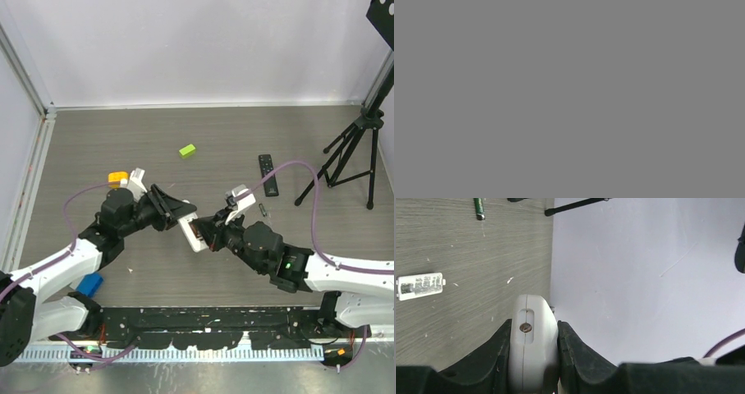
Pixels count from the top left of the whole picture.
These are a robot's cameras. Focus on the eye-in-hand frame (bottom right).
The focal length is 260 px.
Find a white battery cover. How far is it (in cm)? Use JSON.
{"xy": [421, 285], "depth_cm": 27.6}
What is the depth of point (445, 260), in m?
0.315
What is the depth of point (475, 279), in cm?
38.3
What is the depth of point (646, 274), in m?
0.721
